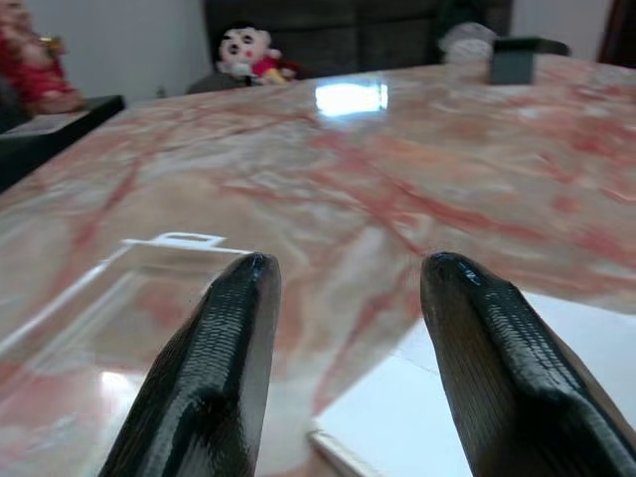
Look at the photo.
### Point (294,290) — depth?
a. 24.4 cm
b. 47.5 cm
a

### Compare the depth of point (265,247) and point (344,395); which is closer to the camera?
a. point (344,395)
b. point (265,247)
a

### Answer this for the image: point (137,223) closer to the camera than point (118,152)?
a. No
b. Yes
b

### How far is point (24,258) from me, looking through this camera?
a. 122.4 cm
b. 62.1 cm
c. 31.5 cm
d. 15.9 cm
c

